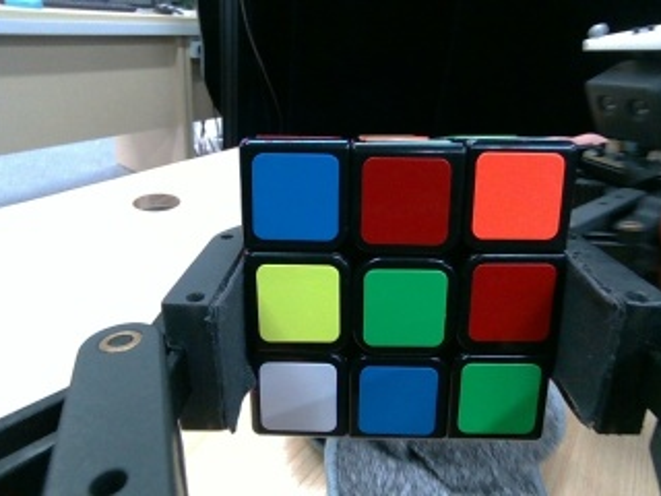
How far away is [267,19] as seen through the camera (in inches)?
53.54

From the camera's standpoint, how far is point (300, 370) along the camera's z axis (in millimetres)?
94

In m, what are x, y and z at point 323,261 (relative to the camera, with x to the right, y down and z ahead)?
(-0.001, 0.003, 0.088)

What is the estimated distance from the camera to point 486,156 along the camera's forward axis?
8.2 cm

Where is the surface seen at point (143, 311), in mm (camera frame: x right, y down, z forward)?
(-134, 45, 325)

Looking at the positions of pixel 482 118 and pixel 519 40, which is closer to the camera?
pixel 519 40

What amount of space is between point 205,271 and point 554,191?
6.7 centimetres

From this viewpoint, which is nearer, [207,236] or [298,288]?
[298,288]

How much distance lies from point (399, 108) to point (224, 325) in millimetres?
1262

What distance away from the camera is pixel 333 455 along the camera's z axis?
0.643 ft

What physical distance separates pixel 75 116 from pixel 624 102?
65.91 inches

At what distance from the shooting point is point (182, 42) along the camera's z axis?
5.537 ft

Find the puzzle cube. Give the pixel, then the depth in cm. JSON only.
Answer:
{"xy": [405, 296], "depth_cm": 8.9}

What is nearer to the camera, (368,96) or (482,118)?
(482,118)

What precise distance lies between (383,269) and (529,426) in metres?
0.05

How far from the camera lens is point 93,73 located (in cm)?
149.5

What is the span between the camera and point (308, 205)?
8.6cm

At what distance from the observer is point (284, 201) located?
87 mm
